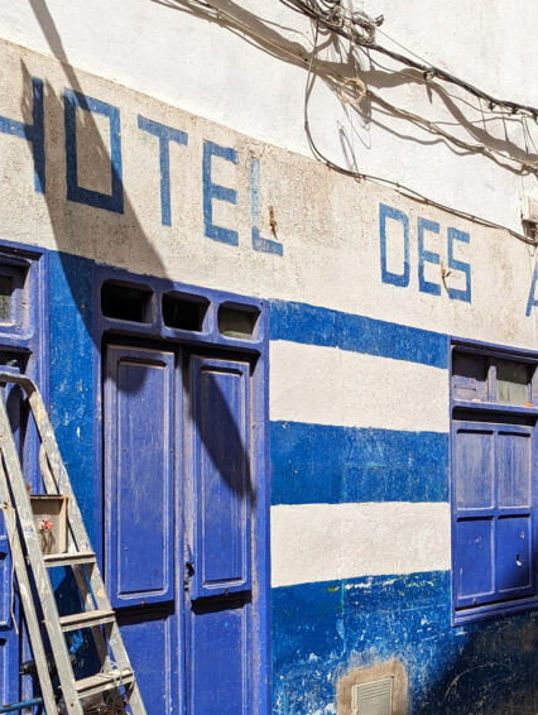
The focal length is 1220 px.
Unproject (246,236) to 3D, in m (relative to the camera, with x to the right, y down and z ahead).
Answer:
(-0.12, -0.63, 6.31)

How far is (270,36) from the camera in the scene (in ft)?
21.6

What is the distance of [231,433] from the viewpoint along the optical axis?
245 inches

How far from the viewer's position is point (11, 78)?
195 inches

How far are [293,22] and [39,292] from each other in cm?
257

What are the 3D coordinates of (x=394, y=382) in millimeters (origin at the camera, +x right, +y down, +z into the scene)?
(771, 150, 7511)

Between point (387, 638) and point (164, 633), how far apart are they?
1.95 meters

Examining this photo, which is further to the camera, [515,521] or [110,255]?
[515,521]

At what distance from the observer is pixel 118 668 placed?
4894 mm

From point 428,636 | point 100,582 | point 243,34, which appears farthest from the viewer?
point 428,636

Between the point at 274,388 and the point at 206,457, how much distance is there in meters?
0.63

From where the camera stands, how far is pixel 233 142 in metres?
6.23

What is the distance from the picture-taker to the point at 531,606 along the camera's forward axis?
29.5ft

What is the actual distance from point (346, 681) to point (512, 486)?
8.40ft

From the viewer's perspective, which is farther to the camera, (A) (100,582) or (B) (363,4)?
(B) (363,4)

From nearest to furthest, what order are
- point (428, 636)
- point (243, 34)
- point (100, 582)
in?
point (100, 582)
point (243, 34)
point (428, 636)

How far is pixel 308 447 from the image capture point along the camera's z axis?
672 centimetres

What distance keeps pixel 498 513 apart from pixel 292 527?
2609mm

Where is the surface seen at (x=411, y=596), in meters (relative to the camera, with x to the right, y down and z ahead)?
(0.87, 1.47, 7.57)

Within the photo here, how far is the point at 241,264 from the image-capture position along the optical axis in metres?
6.26

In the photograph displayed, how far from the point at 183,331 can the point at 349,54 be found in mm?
2330

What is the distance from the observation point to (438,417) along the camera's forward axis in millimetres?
7977
